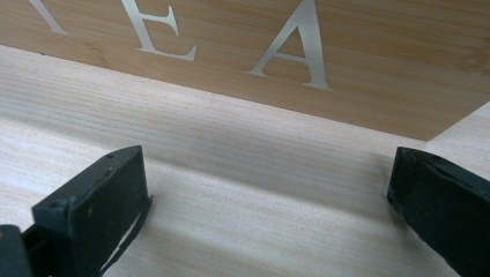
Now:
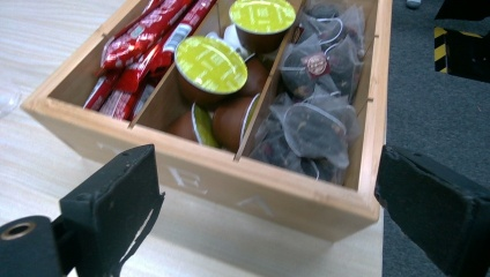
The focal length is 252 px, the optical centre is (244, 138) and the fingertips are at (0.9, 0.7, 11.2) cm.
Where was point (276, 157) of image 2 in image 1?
out of view
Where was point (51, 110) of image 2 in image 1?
out of view
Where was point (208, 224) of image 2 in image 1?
[201, 123]
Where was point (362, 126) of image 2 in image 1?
out of view
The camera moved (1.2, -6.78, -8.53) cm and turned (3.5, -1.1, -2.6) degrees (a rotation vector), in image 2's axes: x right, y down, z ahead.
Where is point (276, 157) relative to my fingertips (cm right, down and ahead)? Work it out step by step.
Match in image 1: out of view, so can't triangulate
Estimated depth ≈ 18.0 cm
Right of the camera = (x - centre x) · depth / focal length = (276 - 244) · 18.0 / 252 = 2.3 cm
Down from the camera = (y - centre y) · depth / focal length = (157 - 138) · 18.0 / 252 = 1.4 cm
From the fingertips = (right, down, depth) - fingertips = (2.3, 1.4, 18.0) - (0.9, 0.7, 11.2) = (1.4, 0.7, 6.8) cm
Is that point where the fingertips would close? no
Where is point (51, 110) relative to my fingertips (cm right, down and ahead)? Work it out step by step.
Match in image 1: out of view, so can't triangulate
Estimated depth ≈ 16.2 cm
Right of the camera ≈ -12.6 cm
Down from the camera ≈ -1.8 cm
From the fingertips = (right, down, depth) - fingertips = (-12.6, -1.8, 16.2) - (0.9, 0.7, 11.2) = (-13.5, -2.5, 5.0) cm
Is that point where the fingertips would close? no
